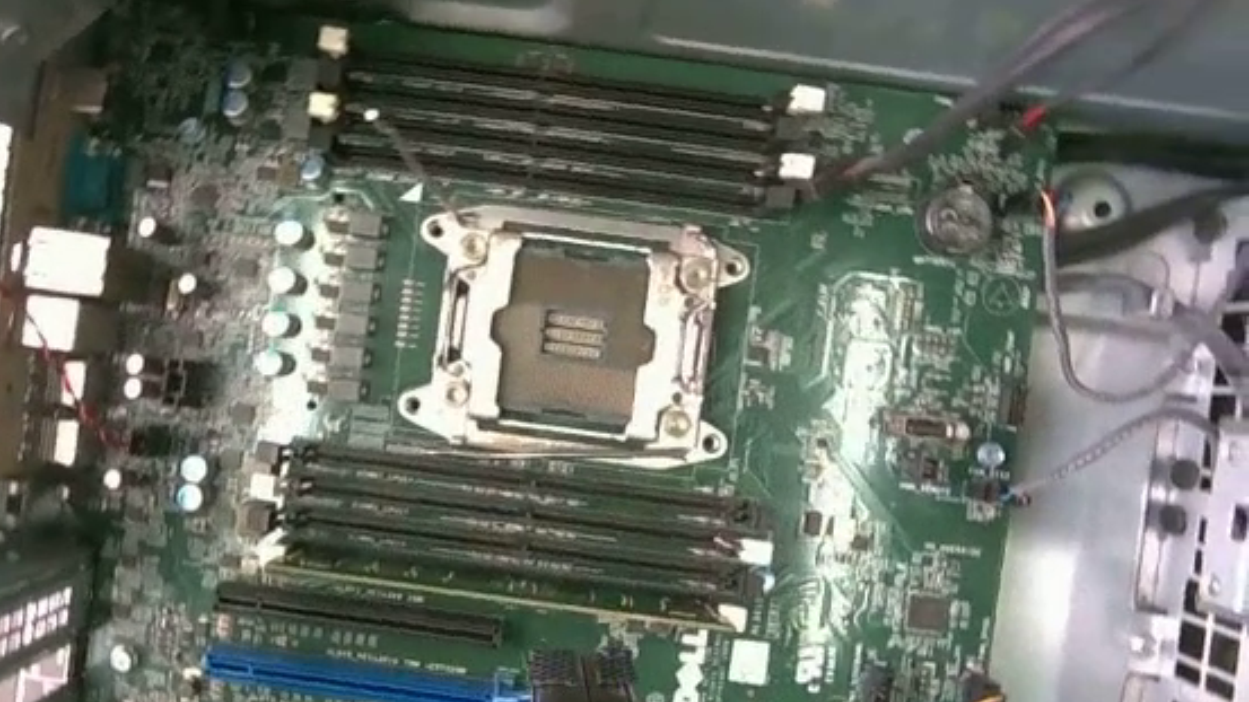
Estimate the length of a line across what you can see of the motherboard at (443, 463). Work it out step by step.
Actual size ≈ 28.8 cm
Edge pixels: (99, 433), (1004, 512)
Size in pixels = √((1004 − 99)² + (512 − 433)²) = 908 px
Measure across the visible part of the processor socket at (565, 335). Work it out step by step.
Actual size ≈ 8.4 cm
Edge pixels: (438, 322), (707, 350)
Size in pixels = √((707 − 438)² + (350 − 322)²) = 270 px
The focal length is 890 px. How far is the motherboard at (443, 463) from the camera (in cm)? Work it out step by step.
Depth = focal length × actual size ÷ size in pixels = 890 × 28.8 ÷ 908 = 28.2 cm
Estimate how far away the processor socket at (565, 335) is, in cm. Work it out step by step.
Depth = focal length × actual size ÷ size in pixels = 890 × 8.4 ÷ 270 = 27.7 cm
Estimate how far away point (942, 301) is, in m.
0.279
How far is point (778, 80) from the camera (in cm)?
27.8
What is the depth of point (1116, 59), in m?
0.245
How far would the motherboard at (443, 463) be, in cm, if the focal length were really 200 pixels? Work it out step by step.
Depth = focal length × actual size ÷ size in pixels = 200 × 28.8 ÷ 908 = 6.3 cm
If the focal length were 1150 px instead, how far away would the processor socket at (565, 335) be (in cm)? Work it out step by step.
Depth = focal length × actual size ÷ size in pixels = 1150 × 8.4 ÷ 270 = 35.8 cm
